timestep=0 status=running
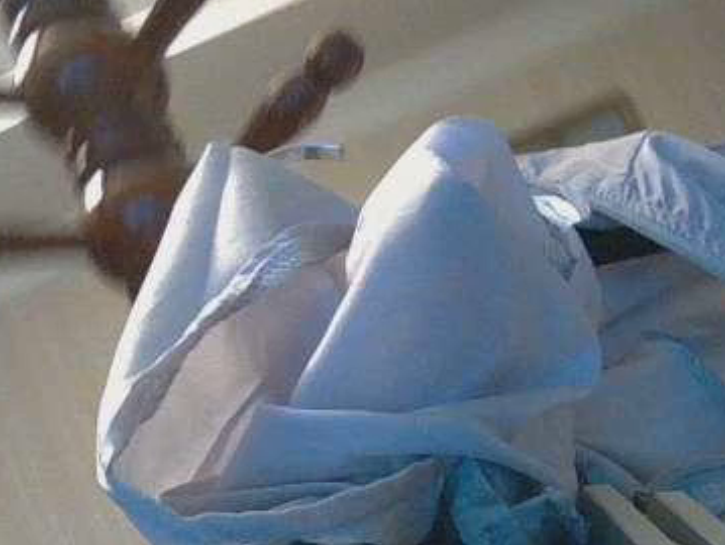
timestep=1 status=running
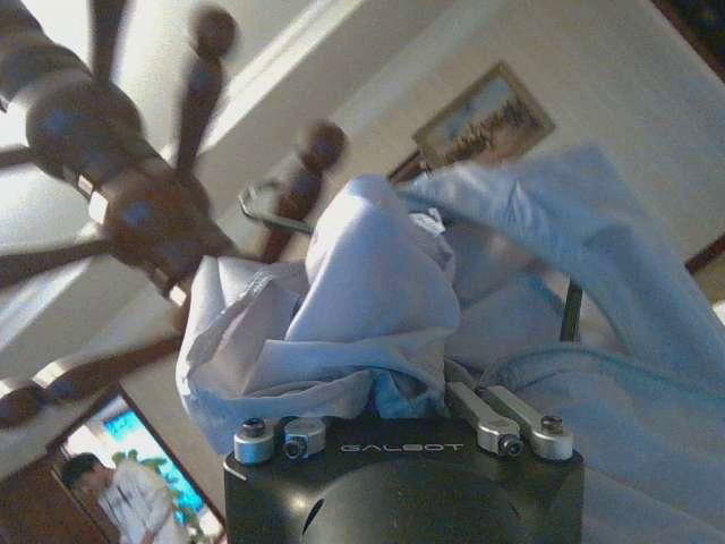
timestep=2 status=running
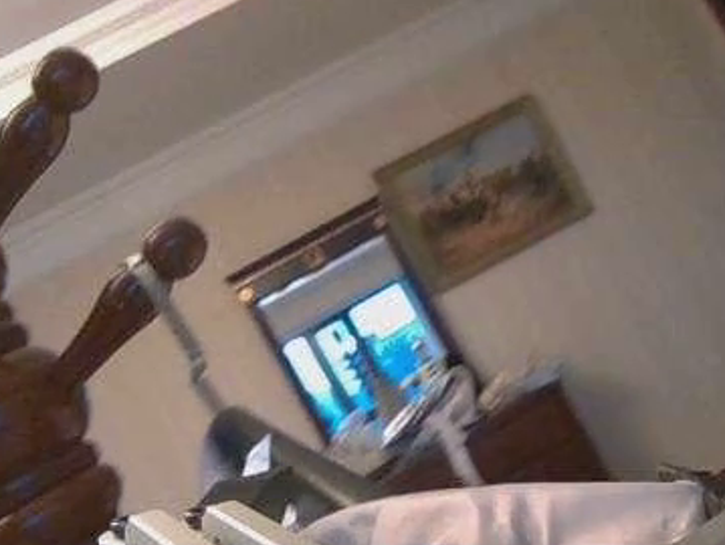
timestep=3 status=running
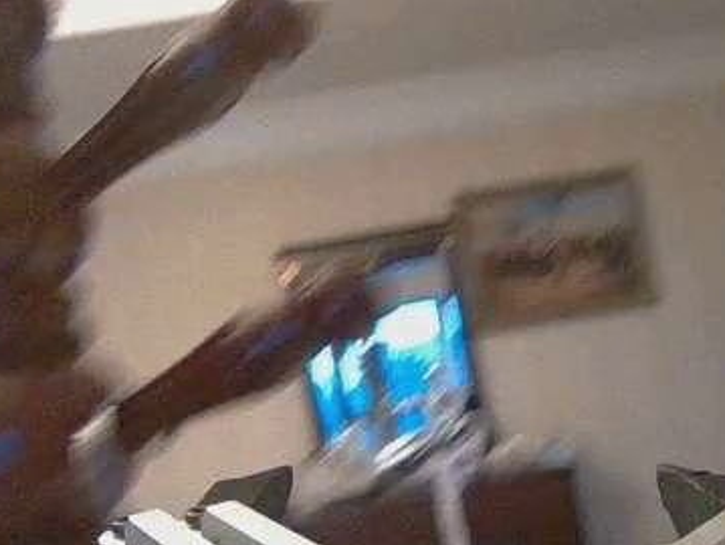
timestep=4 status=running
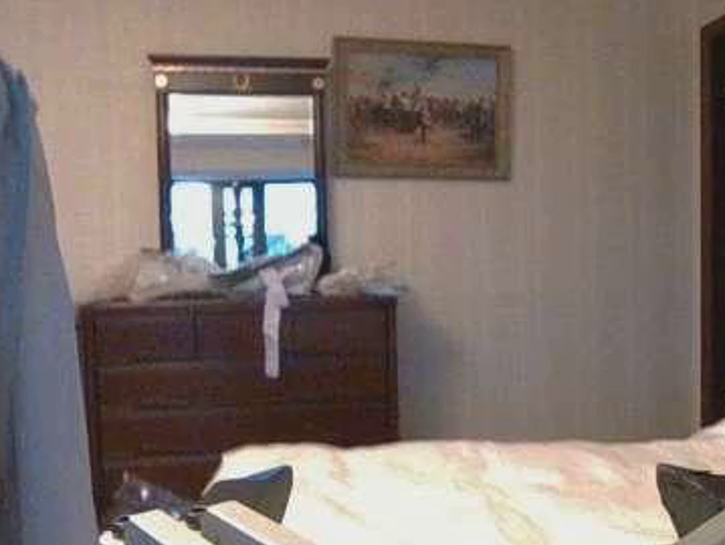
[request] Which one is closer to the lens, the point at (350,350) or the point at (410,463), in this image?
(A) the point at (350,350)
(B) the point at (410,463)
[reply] B
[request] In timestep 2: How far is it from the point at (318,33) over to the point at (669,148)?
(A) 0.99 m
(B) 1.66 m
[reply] B
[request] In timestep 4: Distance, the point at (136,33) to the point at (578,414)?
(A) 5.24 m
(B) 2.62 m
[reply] B
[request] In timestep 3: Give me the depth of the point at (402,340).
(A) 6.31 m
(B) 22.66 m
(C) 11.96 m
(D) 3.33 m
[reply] D
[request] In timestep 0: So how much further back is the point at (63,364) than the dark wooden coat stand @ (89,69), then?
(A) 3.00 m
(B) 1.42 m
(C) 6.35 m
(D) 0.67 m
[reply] A
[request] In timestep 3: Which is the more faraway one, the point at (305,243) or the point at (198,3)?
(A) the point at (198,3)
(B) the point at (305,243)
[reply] B
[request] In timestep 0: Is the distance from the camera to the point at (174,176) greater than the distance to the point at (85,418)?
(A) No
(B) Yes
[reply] A
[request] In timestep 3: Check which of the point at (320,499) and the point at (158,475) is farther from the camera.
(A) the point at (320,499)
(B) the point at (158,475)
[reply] B
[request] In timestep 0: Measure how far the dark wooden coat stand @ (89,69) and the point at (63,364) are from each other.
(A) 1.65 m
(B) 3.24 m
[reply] B
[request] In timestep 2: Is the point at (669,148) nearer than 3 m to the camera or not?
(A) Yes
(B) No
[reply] B
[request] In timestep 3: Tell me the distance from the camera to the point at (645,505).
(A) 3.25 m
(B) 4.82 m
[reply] A
